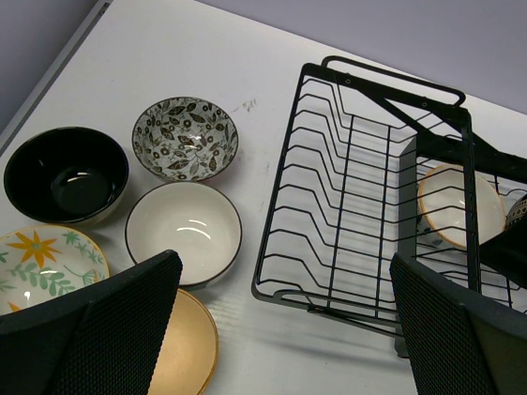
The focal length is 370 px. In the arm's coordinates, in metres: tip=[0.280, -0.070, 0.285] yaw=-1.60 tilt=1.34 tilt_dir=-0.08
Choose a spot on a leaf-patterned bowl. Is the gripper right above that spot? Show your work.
Leaf-patterned bowl: at (184, 138)
Going straight down, the gripper lands at: (233, 342)
Offset right in the image: about -0.087 m
Offset up in the image: about 0.246 m
Image right, in the arm's axes = (cos(yaw), sin(yaw)) = (cos(-1.60), sin(-1.60)) = (-0.029, -1.000)
Image up, in the arm's axes = (-sin(yaw), cos(yaw)) = (1.000, -0.029)
Move = offset right * image right + offset up * image up = -0.087 * (-0.029, -1.000) + 0.246 * (1.000, -0.029) = (0.249, 0.080) m
Target = tip + move = (0.280, -0.070) + (0.249, 0.080) = (0.529, 0.010) m
Distance to move = sqrt(0.249^2 + 0.080^2) = 0.262 m
Lined up (within 0.02 m)? 0.262 >= 0.02, so no
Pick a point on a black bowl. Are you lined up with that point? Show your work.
Black bowl: at (66, 177)
Going straight down, the gripper lands at: (233, 342)
Offset right in the image: about -0.205 m
Offset up in the image: about 0.165 m
Image right, in the arm's axes = (cos(yaw), sin(yaw)) = (cos(-1.60), sin(-1.60)) = (-0.029, -1.000)
Image up, in the arm's axes = (-sin(yaw), cos(yaw)) = (1.000, -0.029)
Move = offset right * image right + offset up * image up = -0.205 * (-0.029, -1.000) + 0.165 * (1.000, -0.029) = (0.171, 0.200) m
Target = tip + move = (0.280, -0.070) + (0.171, 0.200) = (0.451, 0.130) m
Distance to move = sqrt(0.171^2 + 0.200^2) = 0.263 m
Lined up (within 0.02 m)? 0.263 >= 0.02, so no
